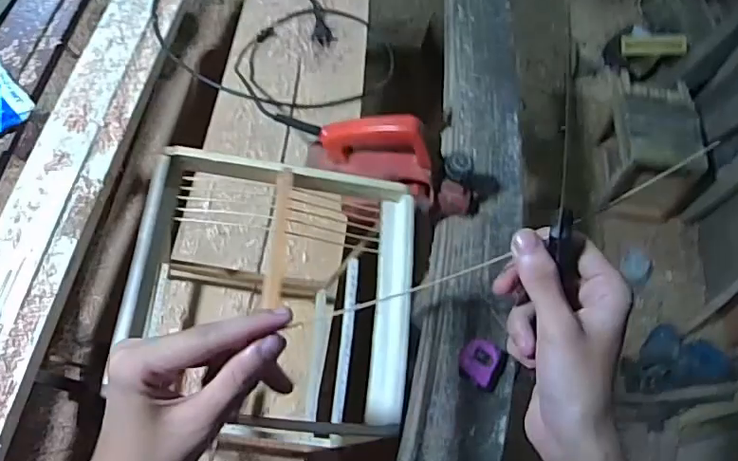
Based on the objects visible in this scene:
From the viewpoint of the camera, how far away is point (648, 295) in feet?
5.092

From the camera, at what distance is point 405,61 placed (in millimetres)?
1756

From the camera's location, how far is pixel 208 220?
81.9cm

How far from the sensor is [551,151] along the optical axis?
1.757 metres

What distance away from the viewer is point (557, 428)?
31.1cm

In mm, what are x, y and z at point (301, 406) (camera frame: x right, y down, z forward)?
(-77, 234, 749)

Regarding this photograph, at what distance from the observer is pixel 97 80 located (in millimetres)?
861

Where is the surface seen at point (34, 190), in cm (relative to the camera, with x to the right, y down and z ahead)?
(-48.8, -4.6, 75.9)

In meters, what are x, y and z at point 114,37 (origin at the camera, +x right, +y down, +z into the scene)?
(-0.438, -0.333, 0.904)

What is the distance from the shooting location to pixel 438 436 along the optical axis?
2.578 feet

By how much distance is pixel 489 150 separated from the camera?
983mm

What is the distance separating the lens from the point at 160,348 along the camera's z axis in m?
0.273

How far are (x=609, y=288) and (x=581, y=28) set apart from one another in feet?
6.338
